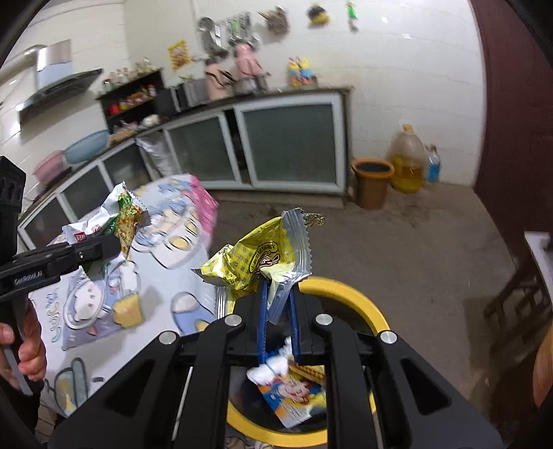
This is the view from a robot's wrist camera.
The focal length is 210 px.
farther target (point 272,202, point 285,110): Point 272,202
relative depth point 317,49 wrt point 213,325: 41 in
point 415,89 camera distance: 41 in
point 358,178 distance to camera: 46 in
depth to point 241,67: 47 in
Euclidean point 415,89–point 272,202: 54 in
